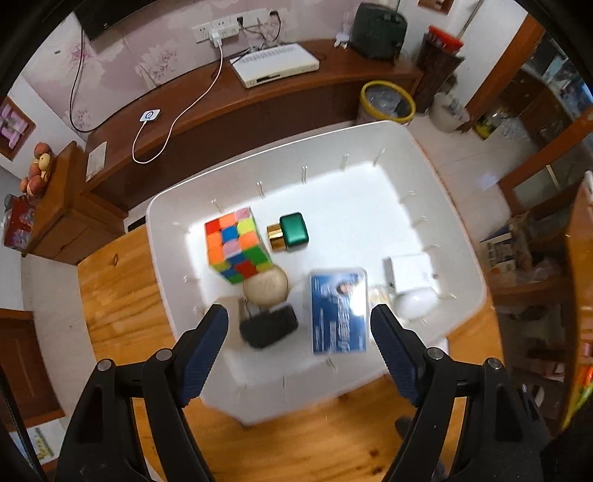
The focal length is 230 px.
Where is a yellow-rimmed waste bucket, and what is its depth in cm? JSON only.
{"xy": [387, 101], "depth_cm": 78.2}
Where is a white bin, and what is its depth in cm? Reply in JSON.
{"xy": [463, 237], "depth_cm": 19.1}
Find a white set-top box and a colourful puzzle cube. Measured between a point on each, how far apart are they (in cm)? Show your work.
White set-top box: pixel (274, 64), depth: about 65.4 cm
Colourful puzzle cube: pixel (237, 248), depth: about 19.9 cm
Offset in the image plane: about 69.6 cm
Depth offset = 65.4 - 19.9 = 45.5 cm
Total distance = sqrt(offset in the image plane^2 + depth offset^2) = sqrt(69.6^2 + 45.5^2) = 83.2 cm
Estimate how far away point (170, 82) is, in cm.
69.5
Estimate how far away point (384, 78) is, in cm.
74.3
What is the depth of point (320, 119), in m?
0.951
